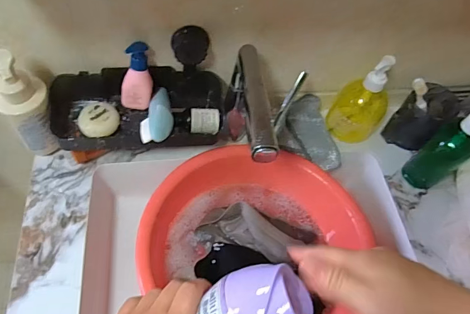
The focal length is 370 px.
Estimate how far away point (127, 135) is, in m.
0.560
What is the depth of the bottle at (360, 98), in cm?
64.3
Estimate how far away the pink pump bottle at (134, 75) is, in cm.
57.6
